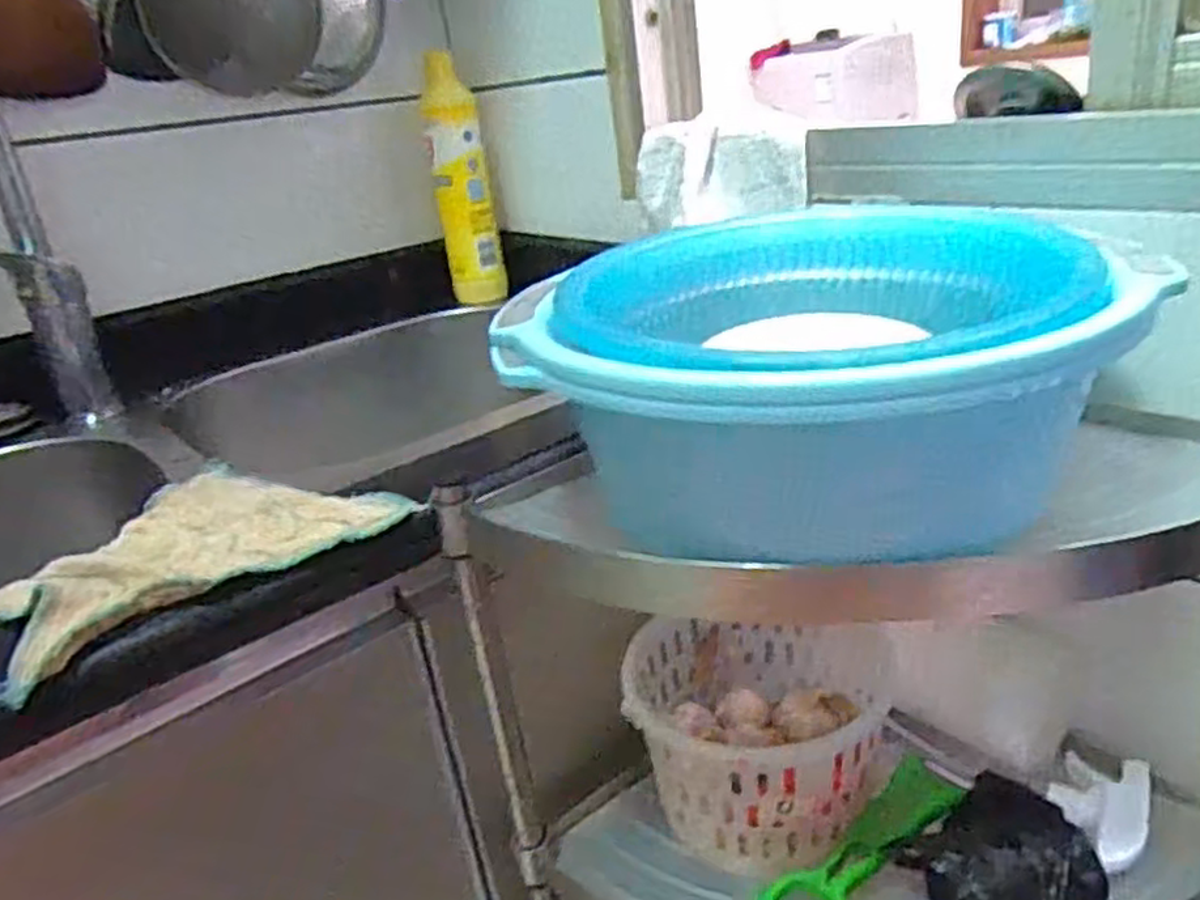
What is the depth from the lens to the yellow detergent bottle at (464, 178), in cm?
89.9
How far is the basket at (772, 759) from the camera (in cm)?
59.6
